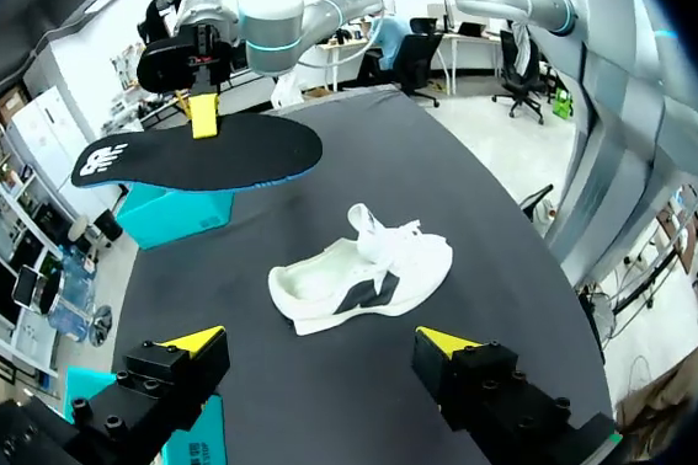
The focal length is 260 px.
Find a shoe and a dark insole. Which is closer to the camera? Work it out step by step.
Shoe: pixel (382, 273), depth ≈ 34.8 cm
Dark insole: pixel (259, 150), depth ≈ 20.5 cm
Comparison: 20.5 < 34.8
Answer: dark insole
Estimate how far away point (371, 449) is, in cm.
25.9
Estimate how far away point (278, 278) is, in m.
0.35
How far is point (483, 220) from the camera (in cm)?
45.5
